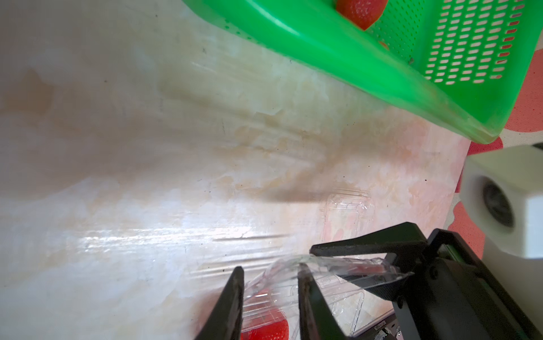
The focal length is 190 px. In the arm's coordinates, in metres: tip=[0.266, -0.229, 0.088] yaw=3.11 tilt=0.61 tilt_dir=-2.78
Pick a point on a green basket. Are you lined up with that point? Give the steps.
Green basket: at (451, 70)
Where the gripper would land if it went straight down: (219, 213)
Offset right in the image ≈ 0.281 m
Offset up in the image ≈ 0.122 m
Image right, in the arm's axes = (cos(yaw), sin(yaw)) = (cos(3.11), sin(3.11)) = (-1.000, 0.032)
Image up, in the arm's axes = (-sin(yaw), cos(yaw)) = (-0.032, -1.000)
Move = offset right × image right + offset up × image up = 0.281 × (-1.000, 0.032) + 0.122 × (-0.032, -1.000) = (-0.285, -0.113) m
New position = tip + move = (0.266, -0.229) + (-0.285, -0.113) = (-0.019, -0.342) m
Length of the move = √((-0.285)² + (-0.113)²) = 0.307 m
Lined up (within 0.02 m)? 0.307 ≥ 0.02, so no
